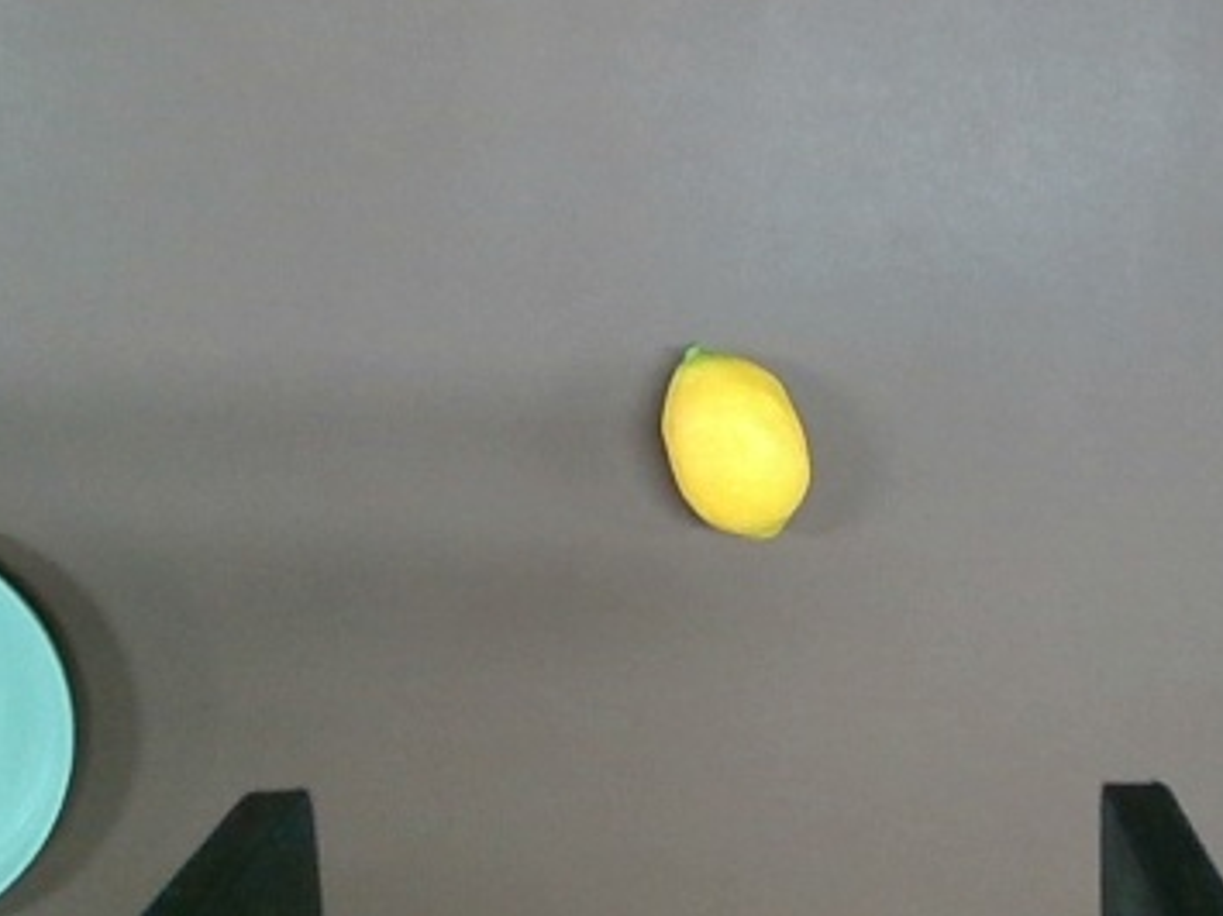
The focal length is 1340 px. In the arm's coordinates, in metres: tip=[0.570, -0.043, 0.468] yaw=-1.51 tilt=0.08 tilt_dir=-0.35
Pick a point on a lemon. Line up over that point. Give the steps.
Lemon: pixel (732, 442)
Spot straight below the gripper: (738, 413)
Error right in the image ≈ -0.003 m
Error up in the image ≈ -0.012 m
Image right, in the arm's axes = (cos(yaw), sin(yaw)) = (cos(-1.51), sin(-1.51)) = (0.061, -0.998)
Image up, in the arm's axes = (-sin(yaw), cos(yaw)) = (0.998, 0.061)
Move = error right * image right + error up * image up = -0.003 * (0.061, -0.998) + (-0.012) * (0.998, 0.061) = (-0.012, 0.002) m
Target = tip + move = (0.570, -0.043) + (-0.012, 0.002) = (0.558, -0.041) m
Distance to move = sqrt((-0.012)^2 + 0.002^2) = 0.012 m
Lined up to begin with (within 0.02 m)? 0.012 < 0.02, so yes
